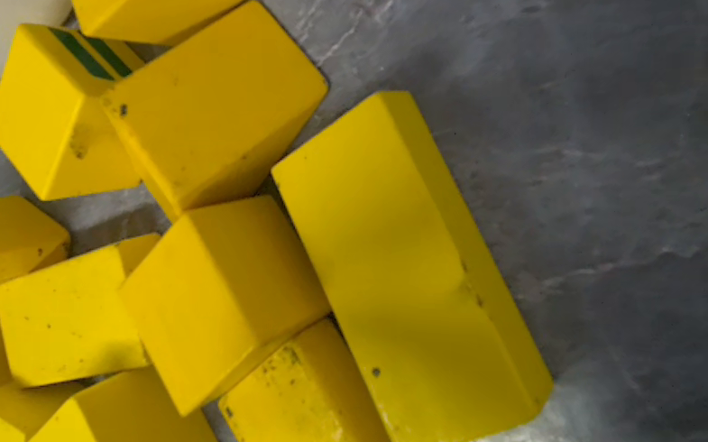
Check if point (248, 212) is closer to camera than point (613, 242). Answer in JSON.

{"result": false}

Say the depth of point (520, 74). Give it in m. Answer in JSON.

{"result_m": 0.113}

Point (364, 259): less than 0.08 m from camera? Answer in JSON.

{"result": false}

In this picture, how far from the camera is point (634, 11)? Give it in m. Answer in JSON.

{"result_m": 0.103}

Quick one: depth of point (363, 195)? Give it in m. Answer in JSON.

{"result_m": 0.116}

From the camera, how far is point (534, 110)? Give it in m. Answer in JSON.

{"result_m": 0.113}

Distance from point (364, 259) to point (634, 11)? Give it in m. Answer in JSON.

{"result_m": 0.063}

